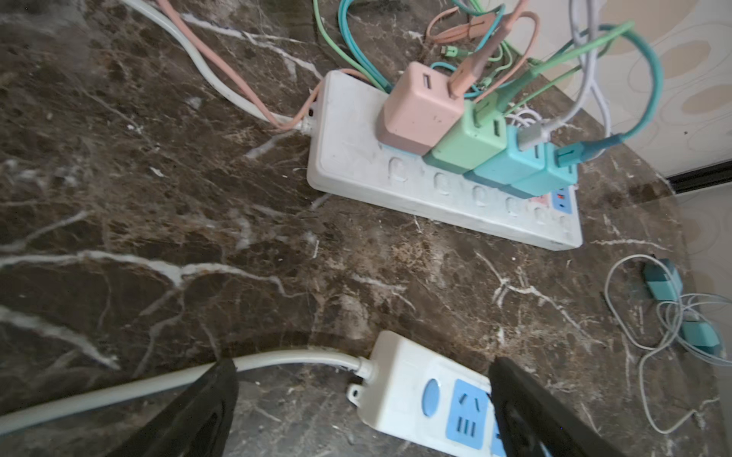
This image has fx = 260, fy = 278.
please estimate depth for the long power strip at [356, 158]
Around 174 mm.

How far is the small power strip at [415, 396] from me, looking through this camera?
Around 160 mm.

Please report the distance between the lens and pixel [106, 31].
Around 153 mm.

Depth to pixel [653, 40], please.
Around 362 mm.

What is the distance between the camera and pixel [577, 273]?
Around 317 mm.

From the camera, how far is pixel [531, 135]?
Around 172 mm.

